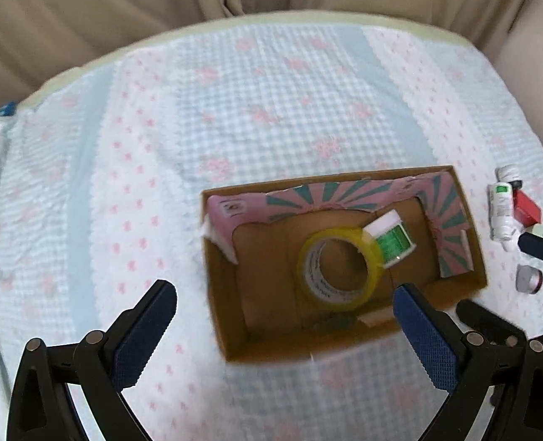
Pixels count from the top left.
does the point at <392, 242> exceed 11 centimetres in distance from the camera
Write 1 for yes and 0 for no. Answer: 1
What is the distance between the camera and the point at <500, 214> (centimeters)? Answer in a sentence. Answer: From where the picture was taken, the point at <500, 214> is about 33.3 centimetres away.
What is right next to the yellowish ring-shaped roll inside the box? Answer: A small white and green item
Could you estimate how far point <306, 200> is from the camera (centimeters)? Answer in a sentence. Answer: Relative to the camera, point <306, 200> sits at a depth of 30.5 centimetres.
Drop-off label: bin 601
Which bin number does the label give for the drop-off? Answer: The label gives bin 601.
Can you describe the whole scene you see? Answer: An open box with a brown inside and patterned flaps sits on a pale patterned cloth, and it holds a yellowish ring-shaped roll and a small white and green item. A few small objects lie near the right edge of the view. The dark gripper fingers show at the lower corners.
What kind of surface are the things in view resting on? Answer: They are on a surface covered with a pale patterned cloth in white, light blue and pink.
